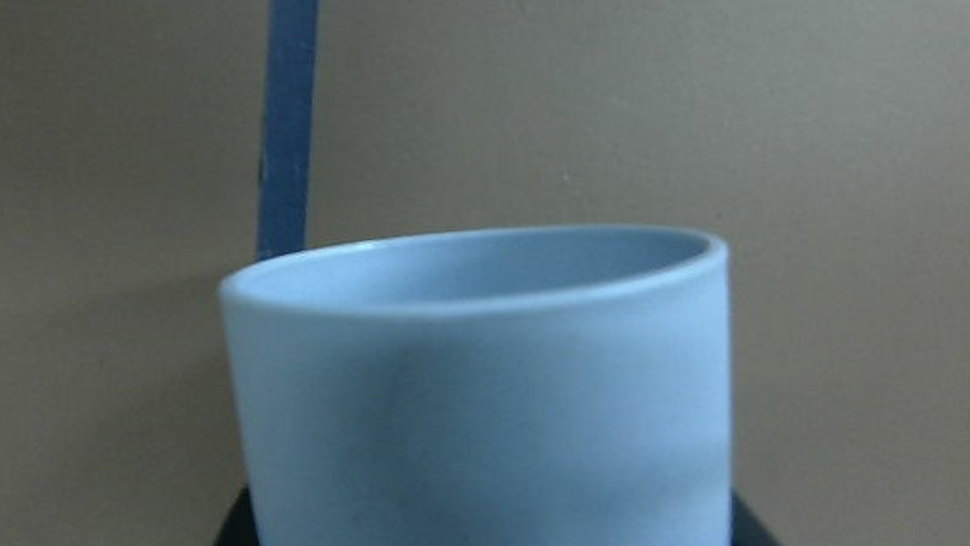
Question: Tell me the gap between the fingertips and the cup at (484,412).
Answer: 5.2 centimeters

